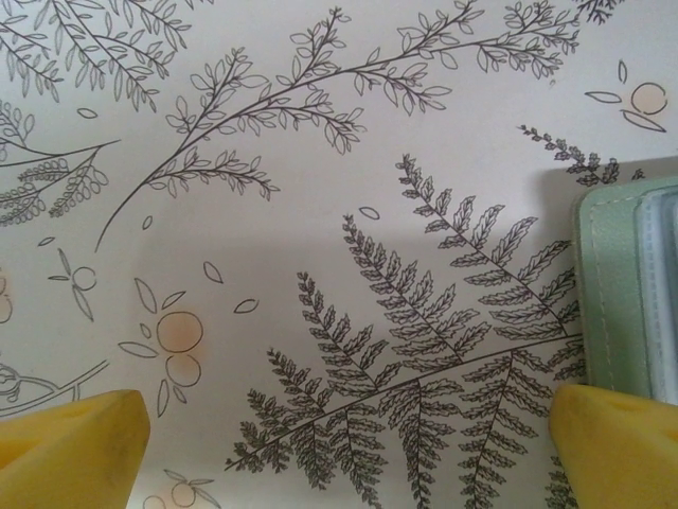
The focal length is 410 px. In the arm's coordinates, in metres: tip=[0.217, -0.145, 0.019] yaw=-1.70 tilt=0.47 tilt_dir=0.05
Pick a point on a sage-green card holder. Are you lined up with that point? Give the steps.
Sage-green card holder: pixel (625, 223)
Spot straight below the gripper: (353, 393)
Error right in the image ~ 0.061 m
Error up in the image ~ 0.040 m
Image right, in the arm's axes = (cos(yaw), sin(yaw)) = (cos(-1.70), sin(-1.70)) = (-0.129, -0.992)
Image up, in the arm's axes = (-sin(yaw), cos(yaw)) = (0.992, -0.129)
Move = error right * image right + error up * image up = 0.061 * (-0.129, -0.992) + 0.040 * (0.992, -0.129) = (0.032, -0.066) m
Target = tip + move = (0.217, -0.145) + (0.032, -0.066) = (0.249, -0.211) m
Distance to move = sqrt(0.032**2 + (-0.066)**2) = 0.073 m
Lined up (within 0.02 m)? 0.073 >= 0.02, so no
